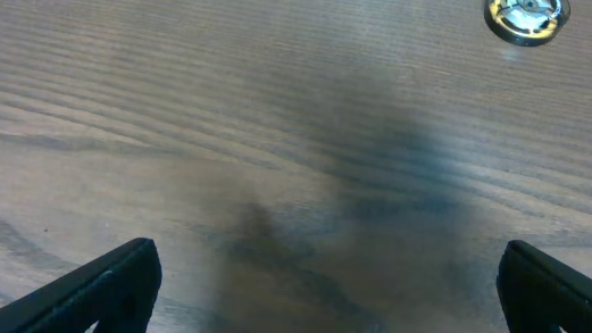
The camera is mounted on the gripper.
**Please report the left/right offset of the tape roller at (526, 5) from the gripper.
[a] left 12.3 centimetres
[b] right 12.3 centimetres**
b

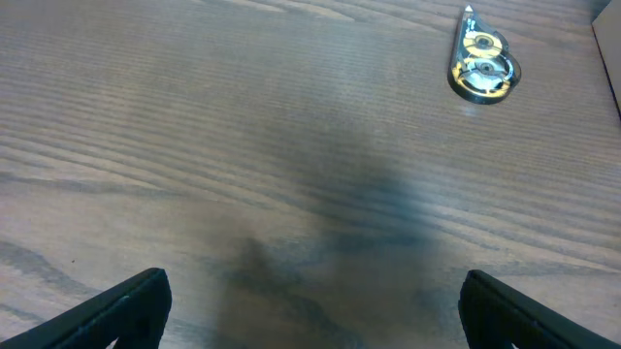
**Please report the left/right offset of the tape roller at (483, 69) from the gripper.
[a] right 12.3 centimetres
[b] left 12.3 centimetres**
a

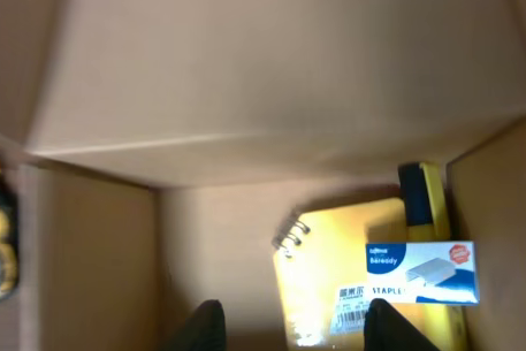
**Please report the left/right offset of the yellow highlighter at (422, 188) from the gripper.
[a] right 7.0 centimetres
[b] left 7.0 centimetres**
a

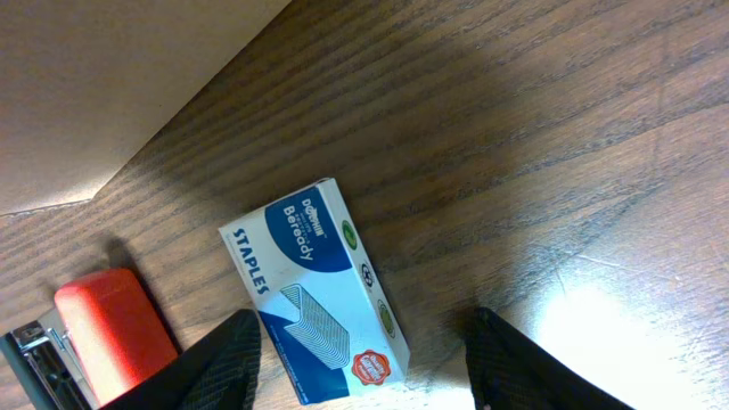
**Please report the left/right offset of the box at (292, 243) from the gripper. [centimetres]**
Left 1.6 centimetres.

